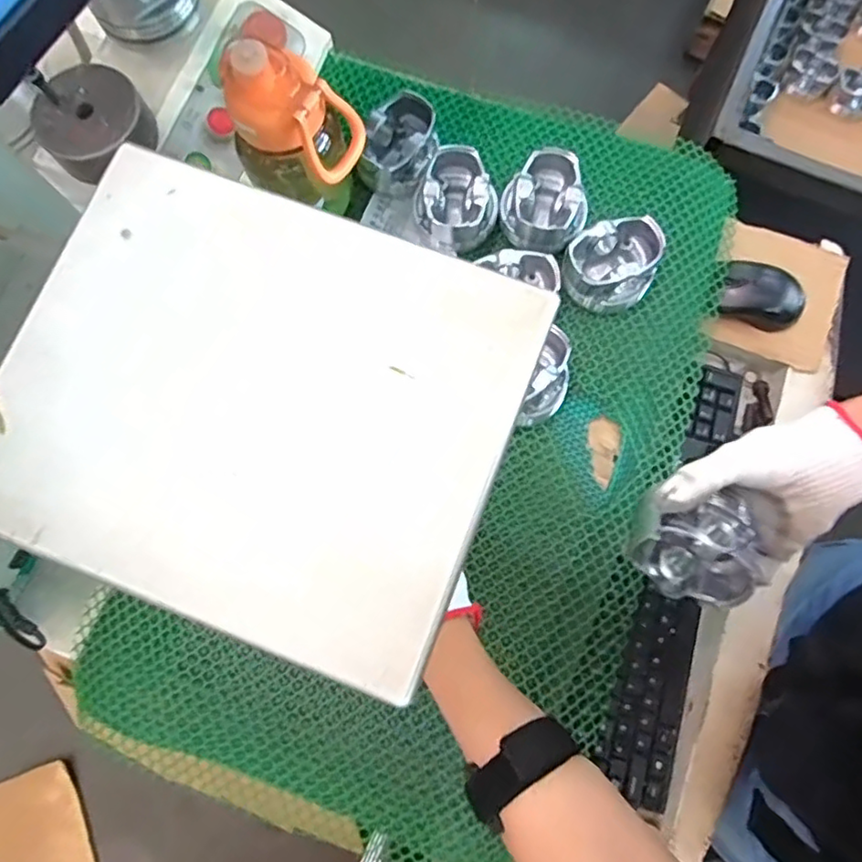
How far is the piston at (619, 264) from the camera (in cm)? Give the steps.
Endpoints: (562, 261), (660, 261)
Real span ~ 9.0 cm
Span in the image = 660 - 562 = 98 px
Focal length ~ 600 px
Depth = focal length * real span / span in the image = 600 * 9.0 / 98 = 55.1 cm
